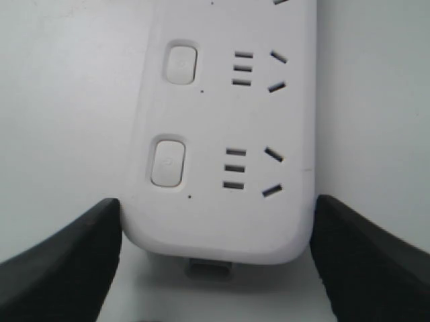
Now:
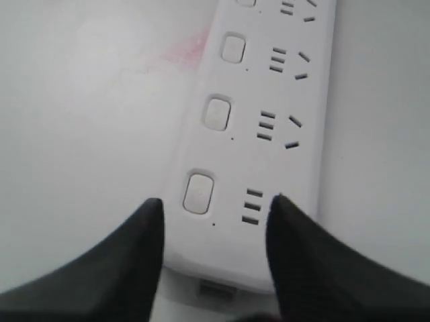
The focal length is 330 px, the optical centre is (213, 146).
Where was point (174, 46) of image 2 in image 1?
out of view
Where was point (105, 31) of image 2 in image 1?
out of view
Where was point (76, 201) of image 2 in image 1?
[23, 173]
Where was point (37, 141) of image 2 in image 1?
out of view
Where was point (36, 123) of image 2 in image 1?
out of view
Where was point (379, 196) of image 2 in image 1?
[362, 83]
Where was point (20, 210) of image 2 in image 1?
out of view
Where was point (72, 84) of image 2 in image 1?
out of view
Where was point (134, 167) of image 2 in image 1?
[78, 121]
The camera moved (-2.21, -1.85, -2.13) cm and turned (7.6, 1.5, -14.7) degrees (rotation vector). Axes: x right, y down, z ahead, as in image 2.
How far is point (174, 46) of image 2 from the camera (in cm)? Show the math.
Match in image 1: out of view, so can't triangulate
Depth ~ 20.8 cm
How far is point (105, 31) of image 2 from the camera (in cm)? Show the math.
Match in image 1: out of view, so can't triangulate
Depth ~ 20.5 cm
